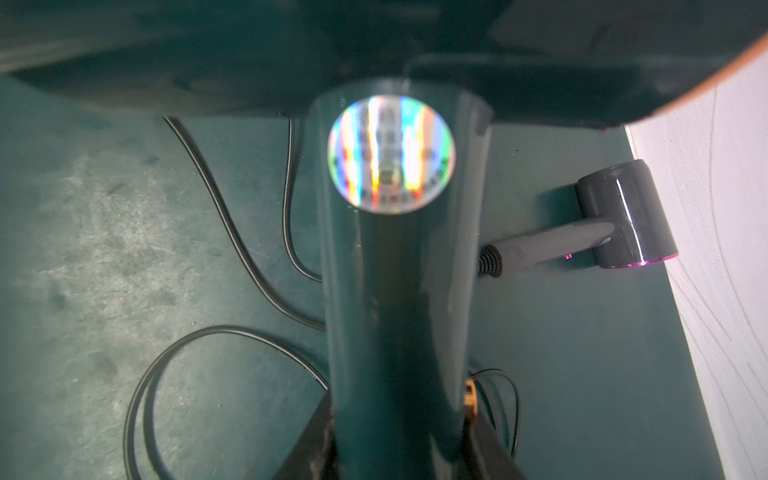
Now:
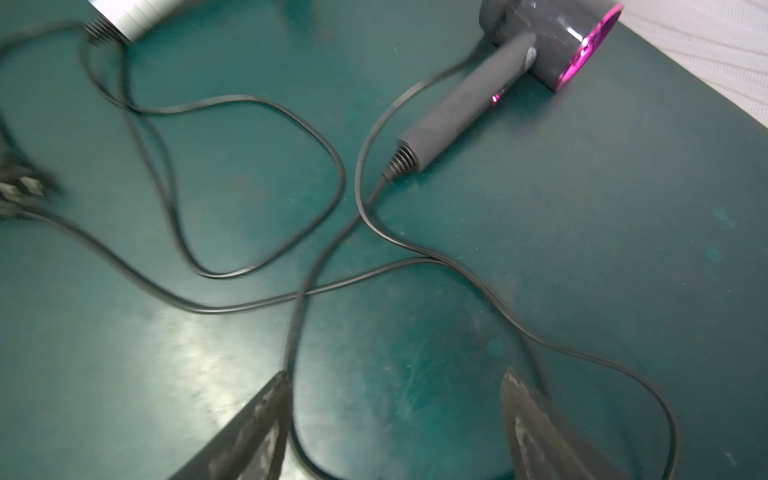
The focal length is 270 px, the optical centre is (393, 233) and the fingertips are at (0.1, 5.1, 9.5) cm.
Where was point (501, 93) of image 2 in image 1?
[572, 254]
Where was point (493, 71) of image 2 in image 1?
[577, 235]
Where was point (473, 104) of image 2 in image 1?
[555, 252]
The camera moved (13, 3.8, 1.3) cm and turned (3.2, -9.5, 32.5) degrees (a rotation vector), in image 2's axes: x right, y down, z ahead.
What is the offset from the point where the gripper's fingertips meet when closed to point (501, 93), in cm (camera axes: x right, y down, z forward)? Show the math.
In image 1: (572, 254)
Lens distortion: small
With the camera's turn undone = (572, 254) rotated by (-3.2, 9.5, -32.5) degrees = (626, 146)
Parallax in x = 626 − 501 = 125 px
Pixels from centre = 626 − 393 = 233 px
Depth = (focal length × move right − pixels from centre × move ahead) ÷ parallax = (270 × 13 − 233 × 1.3) ÷ 125 = (3510 − 302.9) ÷ 125 = 3207.1 ÷ 125 = 25.7 cm
Right of the camera ≈ 10.2 cm
Down from the camera ≈ -12.5 cm
From the fingertips = (right, down, depth) − fingertips = (10.2, -12.5, 25.7) − (0.1, 5.1, 9.5) = (10.1, -17.6, 16.2) cm
Would closing now pinch that exact spot? no
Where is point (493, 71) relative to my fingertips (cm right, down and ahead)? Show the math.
In image 1: (577, 235)
Lens distortion: small
With the camera's turn undone = (577, 235) rotated by (-3.2, 9.5, -32.5) degrees = (618, 125)
Parallax in x = 618 − 493 = 125 px
Pixels from centre = 618 − 393 = 225 px
Depth = (focal length × move right − pixels from centre × move ahead) ÷ parallax = (270 × 13 − 225 × 1.3) ÷ 125 = (3510 − 292.5) ÷ 125 = 3217.5 ÷ 125 = 25.7 cm
Right of the camera ≈ 9.5 cm
Down from the camera ≈ -14.4 cm
From the fingertips = (right, down, depth) − fingertips = (9.5, -14.4, 25.7) − (0.1, 5.1, 9.5) = (9.4, -19.5, 16.2) cm
Would closing now pinch that exact spot? no
